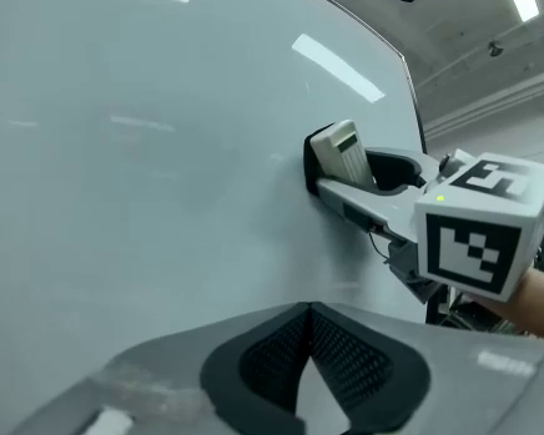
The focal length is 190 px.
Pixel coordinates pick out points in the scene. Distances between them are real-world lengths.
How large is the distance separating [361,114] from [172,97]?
277 mm

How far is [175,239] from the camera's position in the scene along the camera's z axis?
15.8 cm

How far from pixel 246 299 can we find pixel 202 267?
1.97 inches

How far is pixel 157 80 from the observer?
0.161 m

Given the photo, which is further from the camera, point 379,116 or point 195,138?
point 379,116

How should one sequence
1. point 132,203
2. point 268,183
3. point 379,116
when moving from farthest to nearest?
point 379,116
point 268,183
point 132,203

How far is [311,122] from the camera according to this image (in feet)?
0.730

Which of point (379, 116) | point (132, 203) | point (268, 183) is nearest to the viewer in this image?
point (132, 203)

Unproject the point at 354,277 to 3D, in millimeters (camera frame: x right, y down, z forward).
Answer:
(105, 79, 223)

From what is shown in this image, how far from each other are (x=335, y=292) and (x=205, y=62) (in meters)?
0.314

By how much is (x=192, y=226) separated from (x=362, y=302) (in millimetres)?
225

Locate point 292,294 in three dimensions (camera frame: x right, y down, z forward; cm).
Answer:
(2.0, 8.1, 18.9)

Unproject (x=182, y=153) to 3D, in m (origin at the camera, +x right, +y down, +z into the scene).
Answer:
(-0.085, -0.058, 0.167)

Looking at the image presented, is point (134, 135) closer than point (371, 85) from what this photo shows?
Yes

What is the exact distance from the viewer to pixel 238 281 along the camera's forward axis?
0.564ft

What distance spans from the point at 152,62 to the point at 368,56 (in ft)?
1.425

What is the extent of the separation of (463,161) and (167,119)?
26.4 cm

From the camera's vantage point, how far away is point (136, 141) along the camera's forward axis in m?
0.152

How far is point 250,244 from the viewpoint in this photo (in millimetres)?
179

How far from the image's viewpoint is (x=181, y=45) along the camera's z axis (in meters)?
0.170

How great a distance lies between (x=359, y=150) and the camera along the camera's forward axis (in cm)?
18.0

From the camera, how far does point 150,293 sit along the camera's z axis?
0.146 m

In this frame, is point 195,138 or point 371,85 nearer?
point 195,138
